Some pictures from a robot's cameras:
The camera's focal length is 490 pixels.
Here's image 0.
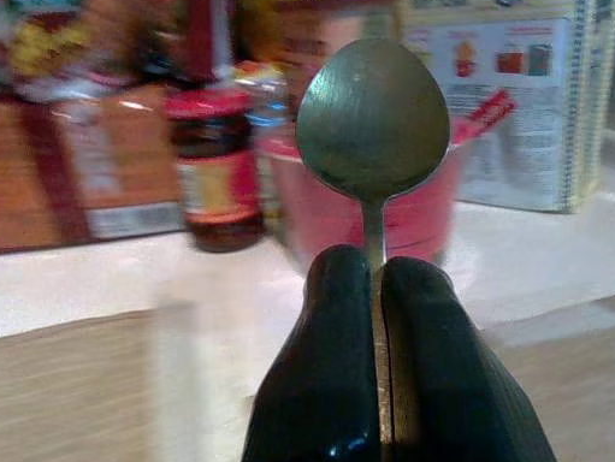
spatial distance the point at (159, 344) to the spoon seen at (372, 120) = 181 mm.
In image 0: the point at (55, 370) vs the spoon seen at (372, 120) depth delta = 113 mm.
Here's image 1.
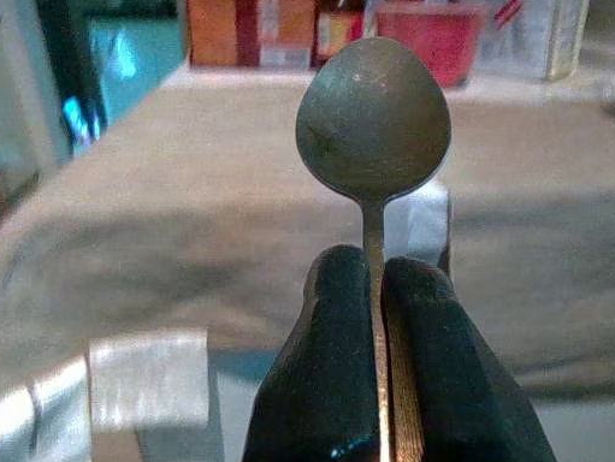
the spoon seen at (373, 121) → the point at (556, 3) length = 554 mm.
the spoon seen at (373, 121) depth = 126 mm.
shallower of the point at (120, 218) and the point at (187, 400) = The point at (120, 218).
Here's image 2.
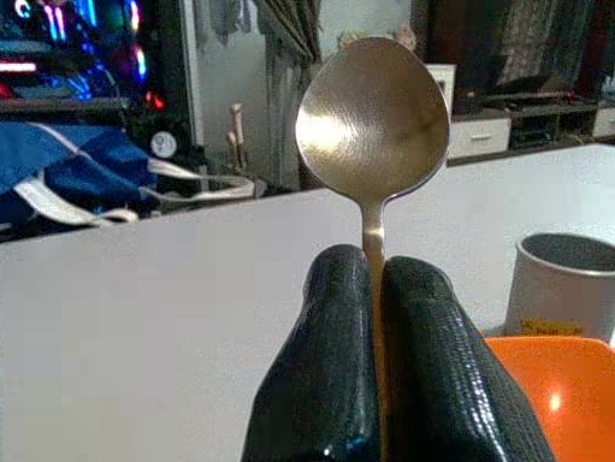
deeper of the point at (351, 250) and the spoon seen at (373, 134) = The spoon seen at (373, 134).
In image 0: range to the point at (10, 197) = 367 mm.
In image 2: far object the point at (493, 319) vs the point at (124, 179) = The point at (124, 179).
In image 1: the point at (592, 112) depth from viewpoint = 417 mm.
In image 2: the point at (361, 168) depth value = 131 mm.
